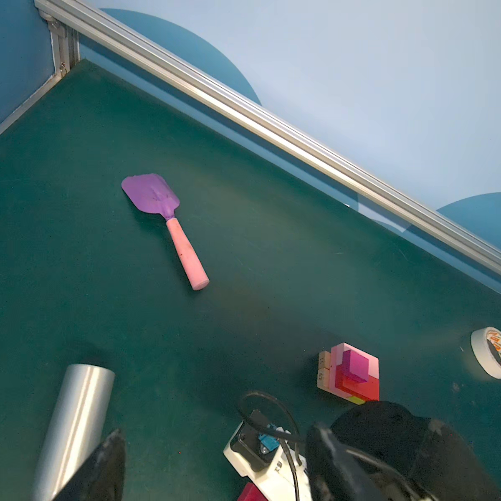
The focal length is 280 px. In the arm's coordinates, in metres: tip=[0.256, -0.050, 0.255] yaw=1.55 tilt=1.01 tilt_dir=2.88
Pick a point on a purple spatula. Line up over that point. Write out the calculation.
Purple spatula: at (147, 188)
Spot straight below the gripper: (129, 436)
Gap right in the image: about -0.020 m, after correcting for the viewing angle (in raw pixels, the point is right of the landing spot)
Gap up in the image: about 0.291 m
Image right, in the arm's axes = (cos(yaw), sin(yaw)) = (cos(1.55), sin(1.55)) = (0.021, 1.000)
Image up, in the arm's axes = (-sin(yaw), cos(yaw)) = (-1.000, 0.021)
Move = gap right * image right + gap up * image up = -0.020 * (0.021, 1.000) + 0.291 * (-1.000, 0.021) = (-0.291, -0.014) m
Goal = tip + move = (0.256, -0.050) + (-0.291, -0.014) = (-0.035, -0.064) m
Length of the move = sqrt((-0.291)^2 + (-0.014)^2) = 0.291 m
Lined up before the move (within 0.02 m)? 0.291 >= 0.02, so no
